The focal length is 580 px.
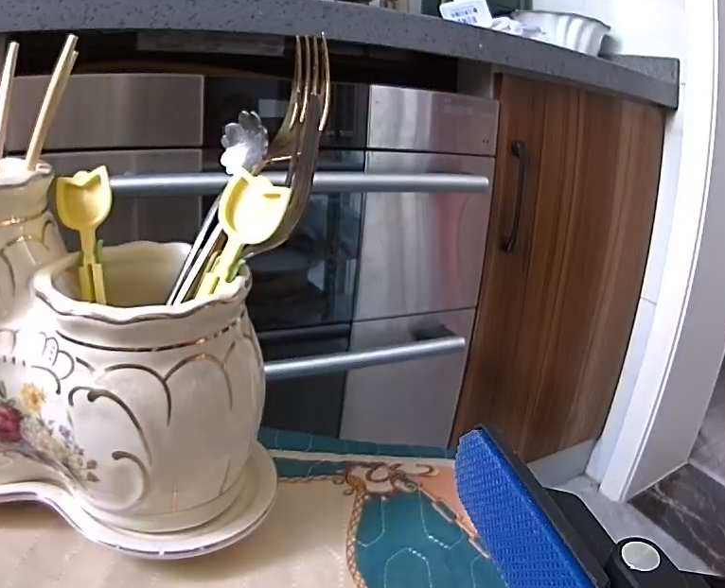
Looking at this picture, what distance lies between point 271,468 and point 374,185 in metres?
0.416

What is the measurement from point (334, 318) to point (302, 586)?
19.57 inches

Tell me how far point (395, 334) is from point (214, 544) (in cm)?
55.9

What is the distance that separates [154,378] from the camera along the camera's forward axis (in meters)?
0.177

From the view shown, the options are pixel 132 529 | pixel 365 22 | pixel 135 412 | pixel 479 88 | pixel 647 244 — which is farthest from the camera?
pixel 647 244

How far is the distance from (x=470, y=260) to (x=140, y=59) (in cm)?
48.1

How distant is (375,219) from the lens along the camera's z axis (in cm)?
68.1

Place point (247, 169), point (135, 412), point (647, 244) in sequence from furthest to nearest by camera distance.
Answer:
point (647, 244), point (247, 169), point (135, 412)

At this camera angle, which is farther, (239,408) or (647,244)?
(647,244)

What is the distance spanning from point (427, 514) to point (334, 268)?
44.2 cm

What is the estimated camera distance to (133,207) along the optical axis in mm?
536

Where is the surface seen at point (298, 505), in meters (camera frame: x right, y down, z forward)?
(-0.026, 0.098, 0.257)

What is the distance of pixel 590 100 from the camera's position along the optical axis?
81.0 cm

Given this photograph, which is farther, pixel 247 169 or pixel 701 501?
pixel 701 501

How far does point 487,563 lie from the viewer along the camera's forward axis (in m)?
0.232

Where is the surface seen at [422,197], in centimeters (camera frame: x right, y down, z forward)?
(7.5, -11.6, 70.3)

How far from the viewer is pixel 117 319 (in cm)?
16.8

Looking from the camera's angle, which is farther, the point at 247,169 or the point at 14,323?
the point at 247,169

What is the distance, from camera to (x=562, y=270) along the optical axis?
0.882m

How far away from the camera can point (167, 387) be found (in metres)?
0.179

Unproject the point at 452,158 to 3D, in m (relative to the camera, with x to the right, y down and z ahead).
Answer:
(0.116, -0.166, 0.709)

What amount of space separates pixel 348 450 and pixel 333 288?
0.393 m

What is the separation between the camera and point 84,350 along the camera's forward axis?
0.565 feet
